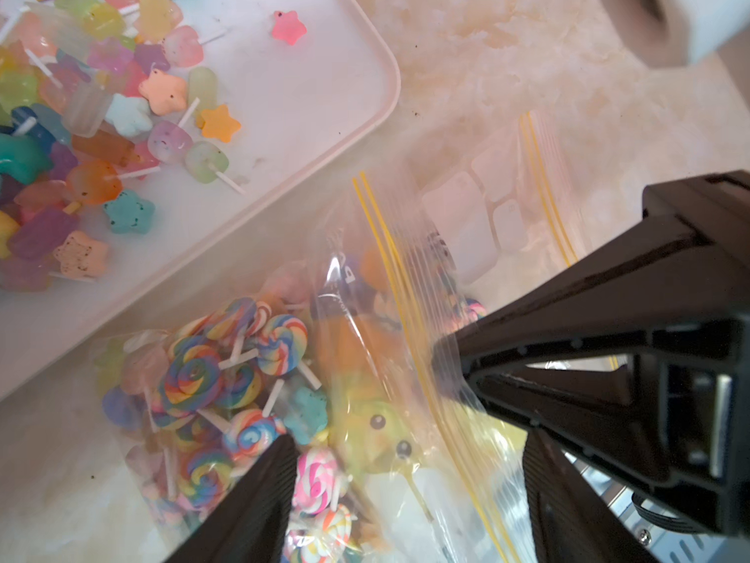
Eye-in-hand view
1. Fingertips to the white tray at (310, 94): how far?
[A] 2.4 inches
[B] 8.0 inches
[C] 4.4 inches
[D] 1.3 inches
B
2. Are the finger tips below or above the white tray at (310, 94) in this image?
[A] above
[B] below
B
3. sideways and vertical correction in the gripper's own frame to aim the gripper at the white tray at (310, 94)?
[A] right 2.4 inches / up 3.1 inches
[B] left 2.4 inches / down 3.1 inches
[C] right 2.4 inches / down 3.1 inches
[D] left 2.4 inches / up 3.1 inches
D
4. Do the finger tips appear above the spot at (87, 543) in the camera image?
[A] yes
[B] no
A
